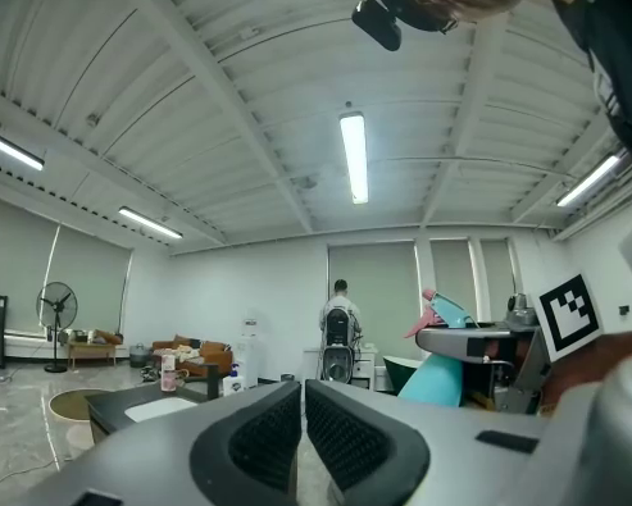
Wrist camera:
Input: The bottle at [449, 373] and point [226, 133]: which one is nearer to the camera? If something is missing from the image, reply "not visible".
Output: The bottle at [449, 373].
Input: the camera and point [286, 203] less than 600 cm apart? Reply YES or NO.
Output: YES.
Input: Guess how far point [207, 242] is from the lens. I need it in centimetres.
Output: 390 cm.
